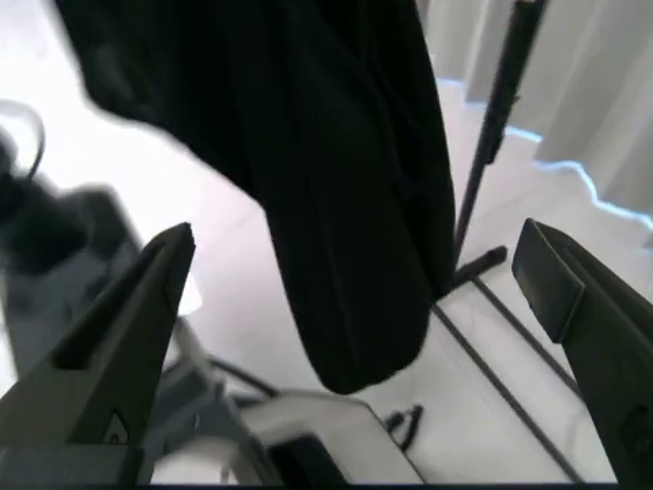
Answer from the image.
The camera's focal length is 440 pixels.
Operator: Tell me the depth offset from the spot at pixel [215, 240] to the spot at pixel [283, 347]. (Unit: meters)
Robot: -0.190 m
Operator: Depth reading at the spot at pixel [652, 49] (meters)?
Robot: 0.987 m
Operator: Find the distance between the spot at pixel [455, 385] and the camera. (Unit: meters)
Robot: 1.019 m
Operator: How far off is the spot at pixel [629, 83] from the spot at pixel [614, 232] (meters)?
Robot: 0.391 m
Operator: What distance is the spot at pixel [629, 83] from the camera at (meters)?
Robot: 1.069 m
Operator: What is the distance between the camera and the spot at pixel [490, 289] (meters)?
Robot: 1.149 m
